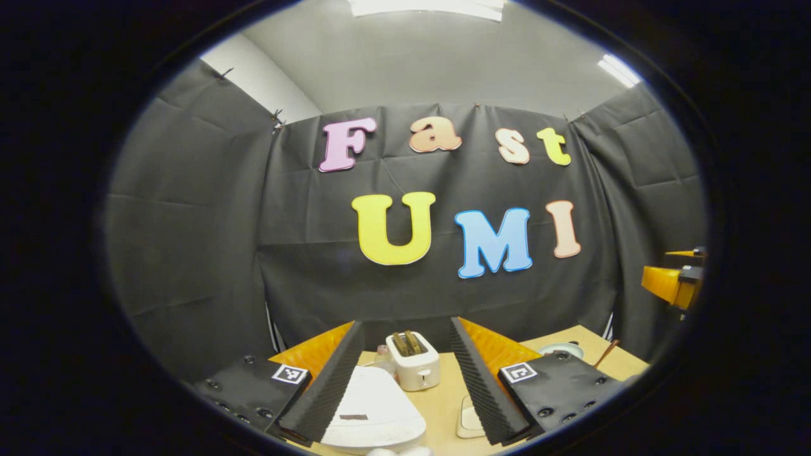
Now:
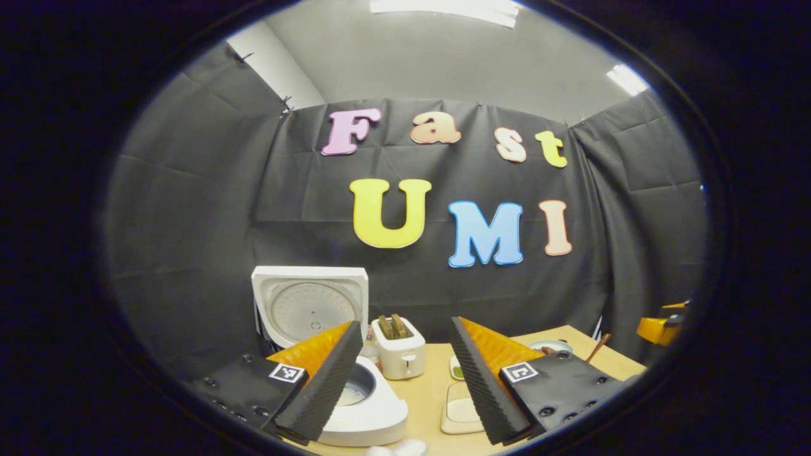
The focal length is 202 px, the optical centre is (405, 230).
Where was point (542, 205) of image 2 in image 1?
[549, 207]
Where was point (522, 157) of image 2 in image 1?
[525, 158]
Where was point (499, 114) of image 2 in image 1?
[498, 114]
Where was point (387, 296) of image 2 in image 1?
[399, 310]
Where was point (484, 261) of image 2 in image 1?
[494, 269]
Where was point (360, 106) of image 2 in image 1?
[354, 116]
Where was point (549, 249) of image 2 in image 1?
[558, 252]
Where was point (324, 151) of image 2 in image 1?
[322, 167]
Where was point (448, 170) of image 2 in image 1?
[451, 178]
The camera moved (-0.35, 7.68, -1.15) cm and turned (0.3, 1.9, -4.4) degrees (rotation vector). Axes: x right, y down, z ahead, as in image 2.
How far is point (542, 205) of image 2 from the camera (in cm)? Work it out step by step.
Match in image 1: (549, 207)
Lens distortion: too large to triangulate
Depth by eye ≈ 83.0 cm
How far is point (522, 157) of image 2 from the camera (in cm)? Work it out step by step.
Match in image 1: (525, 158)
Lens distortion: too large to triangulate
Depth by eye ≈ 89.4 cm
